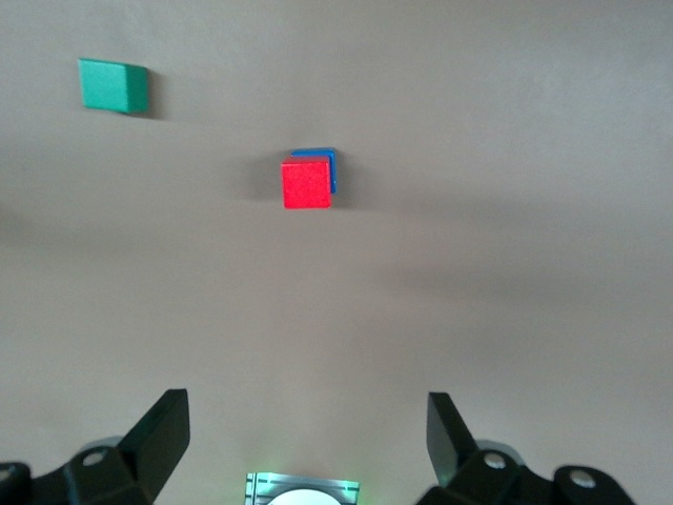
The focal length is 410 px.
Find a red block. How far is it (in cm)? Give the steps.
Location: (305, 174)
Edges: (305, 157), (306, 208)
Size in the image = √((306 − 305)² + (208 − 157)²) = 51 px
Physical size ≈ 5.2 cm
Distance from the camera = focal length × physical size / size in the image = 410 × 5.2 / 51 = 41.8 cm
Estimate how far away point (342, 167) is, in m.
0.514
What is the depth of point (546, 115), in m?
0.495
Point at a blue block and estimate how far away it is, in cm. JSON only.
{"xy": [317, 152], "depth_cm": 47.5}
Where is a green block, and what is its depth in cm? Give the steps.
Location: (113, 86)
Edges: (110, 110), (116, 62)
Size in the image = √((116 − 110)² + (110 − 62)²) = 48 px
Physical size ≈ 4.9 cm
Distance from the camera = focal length × physical size / size in the image = 410 × 4.9 / 48 = 41.9 cm
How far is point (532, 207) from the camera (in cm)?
53.5
